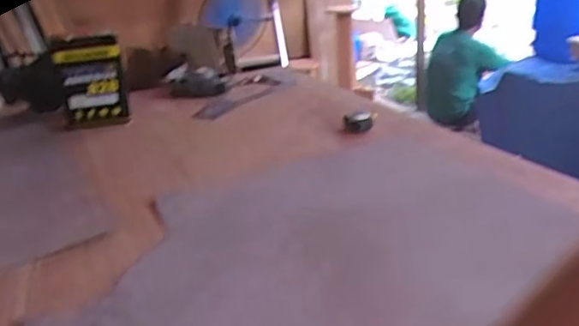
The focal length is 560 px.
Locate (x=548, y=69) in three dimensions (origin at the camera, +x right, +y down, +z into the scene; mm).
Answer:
(1211, -434, 2632)

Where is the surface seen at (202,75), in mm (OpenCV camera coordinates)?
(-304, -307, 1968)

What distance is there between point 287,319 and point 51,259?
1.429 feet

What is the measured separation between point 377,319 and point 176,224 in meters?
0.41

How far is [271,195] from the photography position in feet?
3.29

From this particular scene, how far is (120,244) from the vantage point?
3.118 ft

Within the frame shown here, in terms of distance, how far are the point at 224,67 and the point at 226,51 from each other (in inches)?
4.29

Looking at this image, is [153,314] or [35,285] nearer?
[153,314]

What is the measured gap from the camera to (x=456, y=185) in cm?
105.6

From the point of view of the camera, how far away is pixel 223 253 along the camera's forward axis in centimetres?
90.1

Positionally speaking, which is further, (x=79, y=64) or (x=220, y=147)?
(x=79, y=64)

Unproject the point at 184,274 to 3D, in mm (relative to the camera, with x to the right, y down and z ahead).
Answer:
(-159, 169, 853)

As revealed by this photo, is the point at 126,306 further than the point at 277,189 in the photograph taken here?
No

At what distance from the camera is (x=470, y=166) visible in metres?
1.13

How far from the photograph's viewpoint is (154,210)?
1.09 metres

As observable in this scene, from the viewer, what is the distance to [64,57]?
158.6 centimetres

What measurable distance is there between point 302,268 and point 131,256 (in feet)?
0.95

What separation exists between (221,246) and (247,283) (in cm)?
11.6

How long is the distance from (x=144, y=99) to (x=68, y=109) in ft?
0.92

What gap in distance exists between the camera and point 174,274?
85.5 centimetres

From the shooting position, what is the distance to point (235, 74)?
217.9 centimetres

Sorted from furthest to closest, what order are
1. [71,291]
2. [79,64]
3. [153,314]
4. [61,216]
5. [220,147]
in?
[79,64], [220,147], [61,216], [71,291], [153,314]

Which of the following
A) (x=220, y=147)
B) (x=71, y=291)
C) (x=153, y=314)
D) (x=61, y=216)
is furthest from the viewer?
(x=220, y=147)
